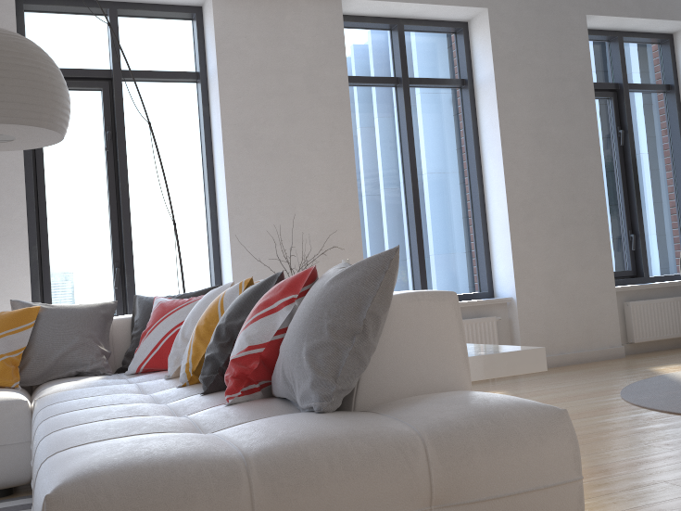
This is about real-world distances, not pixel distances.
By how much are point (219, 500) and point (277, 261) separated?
14.0 feet

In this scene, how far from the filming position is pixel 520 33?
6811mm

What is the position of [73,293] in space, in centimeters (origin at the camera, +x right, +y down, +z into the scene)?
(-187, 26, 589)

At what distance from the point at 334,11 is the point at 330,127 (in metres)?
0.91

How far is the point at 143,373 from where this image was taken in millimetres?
4235

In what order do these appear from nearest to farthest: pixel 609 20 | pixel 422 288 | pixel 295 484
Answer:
1. pixel 295 484
2. pixel 422 288
3. pixel 609 20

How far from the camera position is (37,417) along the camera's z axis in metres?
3.05

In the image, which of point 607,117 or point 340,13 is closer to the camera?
point 340,13

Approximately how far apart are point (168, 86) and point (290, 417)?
4.64 m

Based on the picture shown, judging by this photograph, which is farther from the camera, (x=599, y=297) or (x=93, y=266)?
(x=599, y=297)

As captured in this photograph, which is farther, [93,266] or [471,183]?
[471,183]

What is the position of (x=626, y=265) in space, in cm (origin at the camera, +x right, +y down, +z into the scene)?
(268, 10, 758)

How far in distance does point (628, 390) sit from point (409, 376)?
2.97 m

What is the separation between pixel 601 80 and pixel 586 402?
403 centimetres

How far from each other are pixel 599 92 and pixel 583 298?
2.07 m

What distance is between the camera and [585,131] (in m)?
6.96

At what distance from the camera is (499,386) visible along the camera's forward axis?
5.79m

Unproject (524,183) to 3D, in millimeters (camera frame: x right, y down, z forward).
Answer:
(1525, -597, 6713)

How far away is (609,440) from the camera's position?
11.8ft

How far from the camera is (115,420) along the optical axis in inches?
94.6

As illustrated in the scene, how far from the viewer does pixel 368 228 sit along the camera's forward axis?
670 cm

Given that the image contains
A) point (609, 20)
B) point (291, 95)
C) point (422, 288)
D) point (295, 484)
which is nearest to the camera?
point (295, 484)

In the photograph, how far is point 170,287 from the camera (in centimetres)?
612
